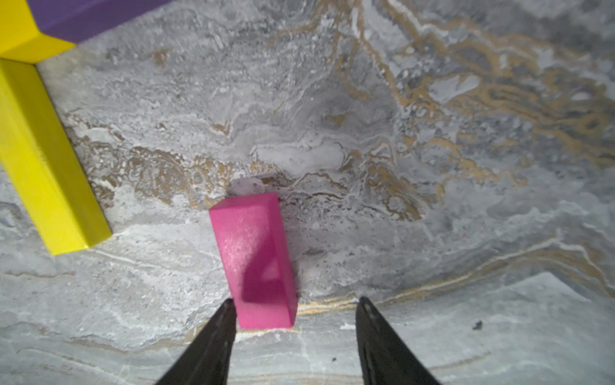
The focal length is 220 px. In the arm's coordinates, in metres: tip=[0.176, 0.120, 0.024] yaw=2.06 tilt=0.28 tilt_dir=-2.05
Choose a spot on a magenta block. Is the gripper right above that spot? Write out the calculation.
Magenta block: at (255, 260)
Going straight down, the gripper lands at: (305, 281)
Error right in the image ≈ -0.020 m
Error up in the image ≈ 0.020 m
Image right, in the arm's axes = (cos(yaw), sin(yaw)) = (cos(2.06), sin(2.06)) = (-0.470, 0.883)
Image up, in the arm's axes = (-sin(yaw), cos(yaw)) = (-0.883, -0.470)
Move = error right × image right + error up × image up = -0.020 × (-0.470, 0.883) + 0.020 × (-0.883, -0.470) = (-0.008, -0.027) m
Goal = tip + move = (0.176, 0.120) + (-0.008, -0.027) = (0.168, 0.093) m
Distance to move = √((-0.008)² + (-0.027)²) = 0.028 m
Lined up (within 0.02 m)? 0.028 ≥ 0.02, so no
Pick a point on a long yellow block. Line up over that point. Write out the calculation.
Long yellow block: at (43, 159)
Going straight down, the gripper lands at: (305, 281)
Error right in the image ≈ -0.130 m
Error up in the image ≈ 0.058 m
Image right, in the arm's axes = (cos(yaw), sin(yaw)) = (cos(2.06), sin(2.06)) = (-0.470, 0.883)
Image up, in the arm's axes = (-sin(yaw), cos(yaw)) = (-0.883, -0.470)
Move = error right × image right + error up × image up = -0.130 × (-0.470, 0.883) + 0.058 × (-0.883, -0.470) = (0.010, -0.142) m
Goal = tip + move = (0.176, 0.120) + (0.010, -0.142) = (0.186, -0.022) m
Distance to move = √(0.010² + (-0.142)²) = 0.142 m
Lined up before the move (within 0.02 m)? 0.142 ≥ 0.02, so no
